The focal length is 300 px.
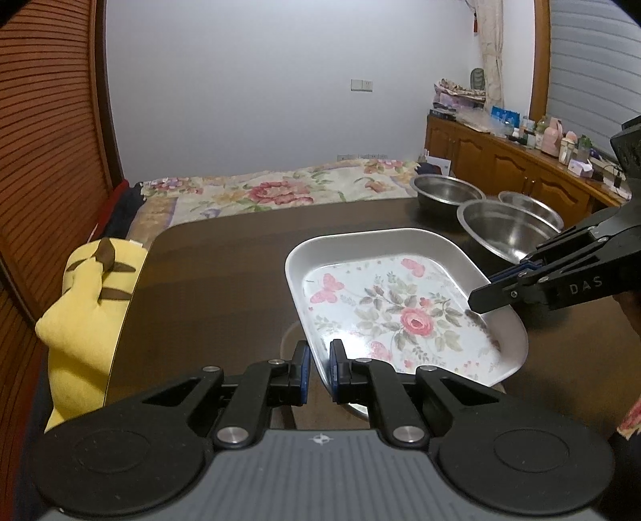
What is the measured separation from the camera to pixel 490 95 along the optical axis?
5.444ft

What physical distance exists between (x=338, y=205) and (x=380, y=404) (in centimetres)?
42.9

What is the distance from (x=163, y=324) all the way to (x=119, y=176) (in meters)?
1.157

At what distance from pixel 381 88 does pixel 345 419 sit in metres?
2.352

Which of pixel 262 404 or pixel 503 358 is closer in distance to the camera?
pixel 262 404

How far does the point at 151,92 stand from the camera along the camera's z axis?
4.996 ft

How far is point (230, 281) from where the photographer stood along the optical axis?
321mm

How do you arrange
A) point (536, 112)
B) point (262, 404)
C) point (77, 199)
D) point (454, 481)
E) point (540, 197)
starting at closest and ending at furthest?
point (454, 481)
point (262, 404)
point (77, 199)
point (540, 197)
point (536, 112)

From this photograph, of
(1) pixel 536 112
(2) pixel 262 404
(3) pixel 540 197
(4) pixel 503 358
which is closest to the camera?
(2) pixel 262 404

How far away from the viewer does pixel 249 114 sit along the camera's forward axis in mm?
1837

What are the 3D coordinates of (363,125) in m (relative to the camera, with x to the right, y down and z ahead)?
(0.309, -1.181, 2.082)

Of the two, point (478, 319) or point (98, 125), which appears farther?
point (98, 125)

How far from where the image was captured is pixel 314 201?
3.703ft

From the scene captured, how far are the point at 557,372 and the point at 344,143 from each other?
2.237 m

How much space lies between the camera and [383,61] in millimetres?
1776

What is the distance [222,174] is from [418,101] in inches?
65.44

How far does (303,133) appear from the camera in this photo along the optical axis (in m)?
2.025

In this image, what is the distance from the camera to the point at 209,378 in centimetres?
9.0

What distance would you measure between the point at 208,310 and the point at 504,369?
0.267 metres

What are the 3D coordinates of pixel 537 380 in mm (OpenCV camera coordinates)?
(198, 94, 213)

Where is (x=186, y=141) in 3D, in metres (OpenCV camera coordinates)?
(-0.987, -0.987, 1.824)

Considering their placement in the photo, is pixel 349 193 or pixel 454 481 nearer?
pixel 454 481

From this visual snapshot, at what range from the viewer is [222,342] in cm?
25.3
